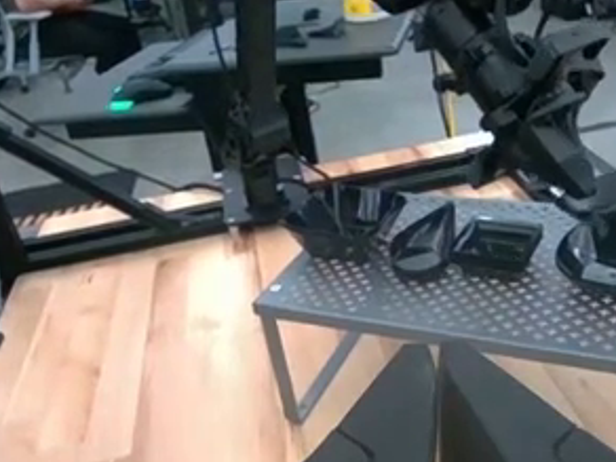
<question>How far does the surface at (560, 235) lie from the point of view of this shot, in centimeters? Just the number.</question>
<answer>55.0</answer>
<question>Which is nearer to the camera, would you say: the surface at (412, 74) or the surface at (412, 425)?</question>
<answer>surface at (412, 425)</answer>
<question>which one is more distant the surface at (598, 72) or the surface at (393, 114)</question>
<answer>surface at (393, 114)</answer>
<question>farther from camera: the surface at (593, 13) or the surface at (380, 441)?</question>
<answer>surface at (593, 13)</answer>
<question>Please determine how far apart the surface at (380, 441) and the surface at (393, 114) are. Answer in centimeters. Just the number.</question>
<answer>348.8</answer>
